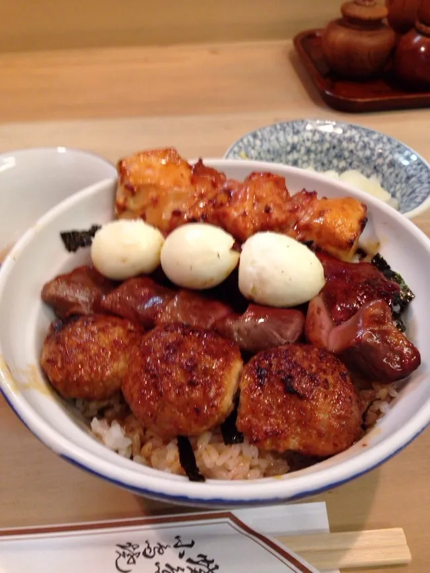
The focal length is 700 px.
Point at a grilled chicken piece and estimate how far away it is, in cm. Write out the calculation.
Position in the image: (233, 202)
Edge pixels: (120, 180), (362, 228)
Size in the image = sqrt((362 - 120)^2 + (228 - 180)^2) = 247 px
Physical size ≈ 9.7 cm
Distance = focal length * physical size / size in the image = 700 * 9.7 / 247 = 27.5 cm
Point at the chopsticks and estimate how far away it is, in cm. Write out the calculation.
Position in the image: (352, 548)
Edge pixels: (279, 541), (408, 548)
Size in the image = sqrt((408 - 279)^2 + (548 - 541)^2) = 129 px
Physical size ≈ 4.3 cm
Distance = focal length * physical size / size in the image = 700 * 4.3 / 129 = 23.3 cm
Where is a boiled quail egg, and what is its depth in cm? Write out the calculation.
Position in the image: (278, 271)
Edge pixels: (240, 258), (323, 285)
Size in the image = sqrt((323 - 240)^2 + (285 - 258)^2) = 87 px
Physical size ≈ 3.1 cm
Distance = focal length * physical size / size in the image = 700 * 3.1 / 87 = 24.9 cm
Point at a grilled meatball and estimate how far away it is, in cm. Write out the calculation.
Position in the image: (298, 402)
Edge pixels: (240, 380), (360, 425)
Size in the image = sqrt((360 - 240)^2 + (425 - 380)^2) = 128 px
Physical size ≈ 4.0 cm
Distance = focal length * physical size / size in the image = 700 * 4.0 / 128 = 21.9 cm
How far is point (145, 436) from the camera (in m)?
0.24
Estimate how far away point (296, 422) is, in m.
0.22
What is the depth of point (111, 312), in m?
0.26
